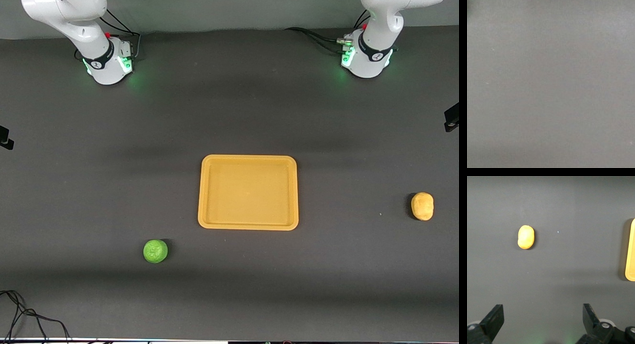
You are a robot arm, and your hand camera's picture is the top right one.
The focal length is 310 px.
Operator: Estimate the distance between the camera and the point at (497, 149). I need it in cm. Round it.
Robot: 59
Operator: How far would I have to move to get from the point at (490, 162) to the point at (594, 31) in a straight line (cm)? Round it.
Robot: 32
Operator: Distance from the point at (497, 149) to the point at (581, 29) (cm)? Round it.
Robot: 27
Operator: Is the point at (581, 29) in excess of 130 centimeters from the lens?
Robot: no
